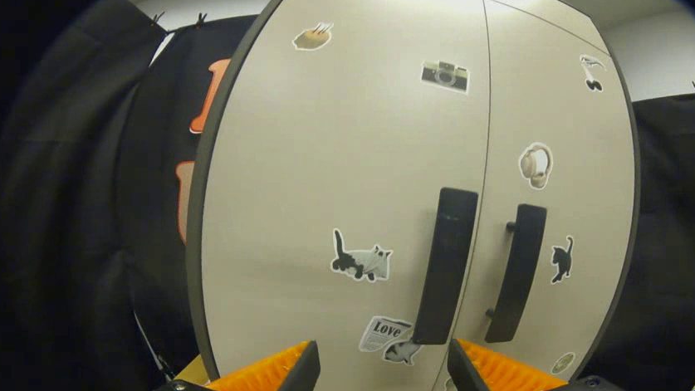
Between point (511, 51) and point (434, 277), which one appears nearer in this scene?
point (434, 277)

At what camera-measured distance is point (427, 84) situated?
0.21 metres

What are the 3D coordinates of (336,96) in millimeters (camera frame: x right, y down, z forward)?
(-12, -96, 215)

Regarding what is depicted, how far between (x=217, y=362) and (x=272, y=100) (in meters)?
0.31

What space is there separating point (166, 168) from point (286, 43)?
66.1 cm

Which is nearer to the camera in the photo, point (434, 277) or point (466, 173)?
point (434, 277)

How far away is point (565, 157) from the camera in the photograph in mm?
205

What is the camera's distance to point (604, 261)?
0.20 metres

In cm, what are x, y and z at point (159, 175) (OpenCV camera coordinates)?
(-58.0, -8.3, 66.6)

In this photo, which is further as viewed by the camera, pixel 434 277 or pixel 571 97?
pixel 571 97

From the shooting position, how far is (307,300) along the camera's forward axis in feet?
0.68

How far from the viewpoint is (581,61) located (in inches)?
8.17

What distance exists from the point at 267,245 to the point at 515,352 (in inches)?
11.50

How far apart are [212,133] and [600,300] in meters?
0.49

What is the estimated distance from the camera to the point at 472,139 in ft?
0.68

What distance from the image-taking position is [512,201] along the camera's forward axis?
0.20 metres

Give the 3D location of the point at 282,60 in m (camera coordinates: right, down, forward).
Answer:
(-0.067, -0.149, 0.222)

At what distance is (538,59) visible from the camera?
0.690 ft

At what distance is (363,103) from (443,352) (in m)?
0.27

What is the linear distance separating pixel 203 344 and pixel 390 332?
7.92 inches

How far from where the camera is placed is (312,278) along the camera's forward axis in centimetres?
20.6
